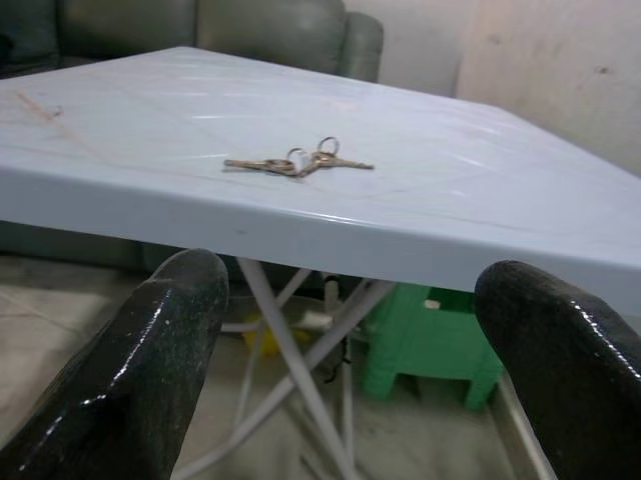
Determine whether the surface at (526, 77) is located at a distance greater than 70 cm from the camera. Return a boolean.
True
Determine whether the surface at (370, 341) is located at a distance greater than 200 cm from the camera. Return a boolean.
False
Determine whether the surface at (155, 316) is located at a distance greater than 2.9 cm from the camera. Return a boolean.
True
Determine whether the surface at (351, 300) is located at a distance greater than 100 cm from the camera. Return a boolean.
False
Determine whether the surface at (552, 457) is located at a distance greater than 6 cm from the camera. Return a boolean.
True
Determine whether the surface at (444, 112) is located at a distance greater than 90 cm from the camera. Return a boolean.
False
